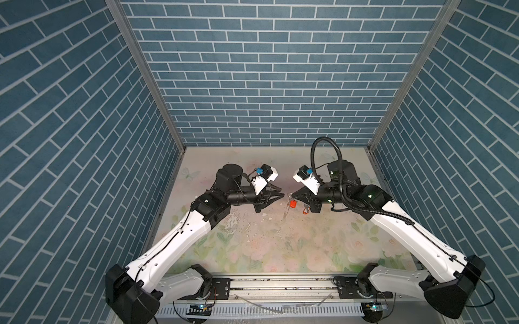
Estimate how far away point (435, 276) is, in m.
0.425
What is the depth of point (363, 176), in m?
1.119
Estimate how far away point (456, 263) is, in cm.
40.3
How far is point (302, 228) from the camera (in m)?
0.911
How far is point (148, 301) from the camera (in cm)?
40.1
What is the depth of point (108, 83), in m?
0.697
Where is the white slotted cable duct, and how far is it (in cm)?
(218, 311), 71.3 cm
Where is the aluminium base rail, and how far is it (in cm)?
(284, 287), 76.6 cm
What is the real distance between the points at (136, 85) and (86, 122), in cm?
31.5
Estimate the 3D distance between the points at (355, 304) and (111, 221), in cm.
92.7
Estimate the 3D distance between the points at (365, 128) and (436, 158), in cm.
42.9
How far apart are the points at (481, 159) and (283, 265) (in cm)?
76.7
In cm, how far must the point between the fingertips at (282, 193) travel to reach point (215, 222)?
23.9
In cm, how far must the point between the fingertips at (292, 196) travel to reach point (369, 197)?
26.1
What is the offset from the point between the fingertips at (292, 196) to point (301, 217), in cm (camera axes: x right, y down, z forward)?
7.2, 14.0, 24.8
